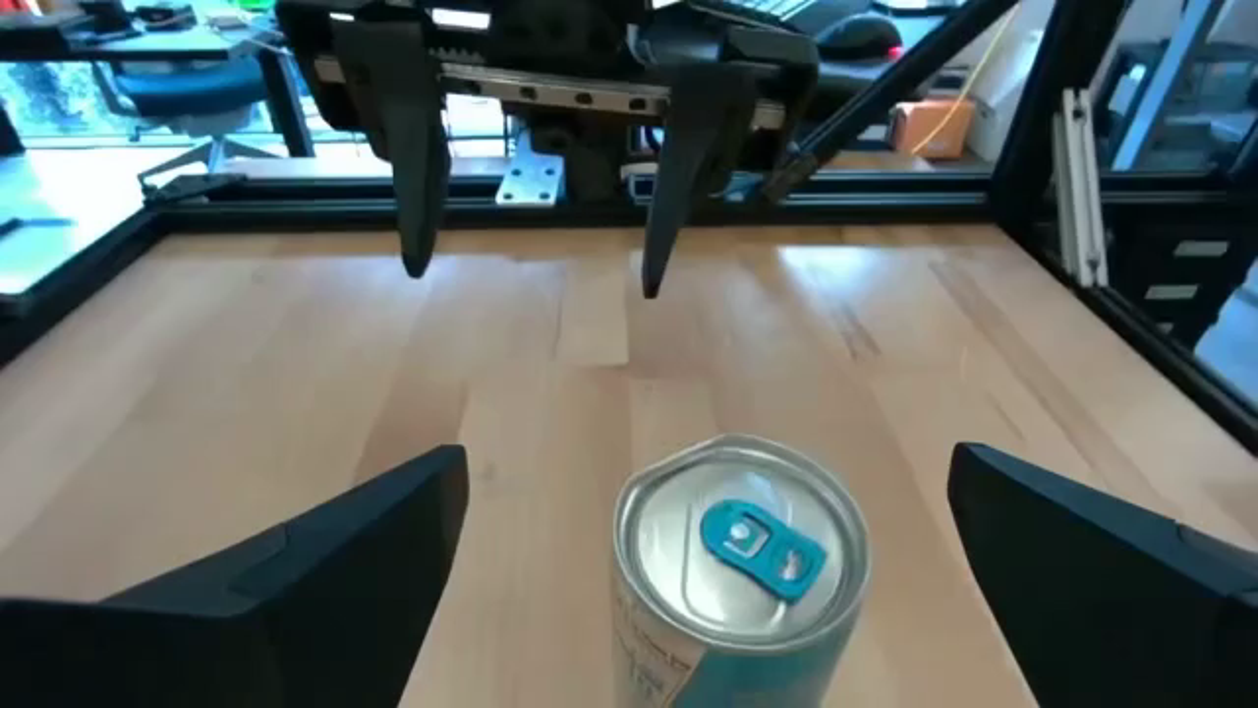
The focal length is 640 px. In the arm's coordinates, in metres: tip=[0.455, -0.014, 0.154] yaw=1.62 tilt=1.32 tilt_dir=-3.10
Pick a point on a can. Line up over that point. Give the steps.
Can: at (740, 541)
Going straight down, the gripper lands at: (685, 568)
Gap right in the image ≈ 0.011 m
Gap up in the image ≈ 0.005 m
Image right, in the arm's axes = (cos(yaw), sin(yaw)) = (cos(1.62), sin(1.62)) = (-0.049, 0.999)
Image up, in the arm's axes = (-sin(yaw), cos(yaw)) = (-0.999, -0.049)
Move = gap right * image right + gap up * image up = 0.011 * (-0.049, 0.999) + 0.005 * (-0.999, -0.049) = (-0.006, 0.011) m
Target = tip + move = (0.455, -0.014) + (-0.006, 0.011) = (0.449, -0.003) m
Length of the move = sqrt((-0.006)^2 + 0.011^2) = 0.013 m
Already lined up (within 0.02 m)? 0.013 < 0.02, so yes
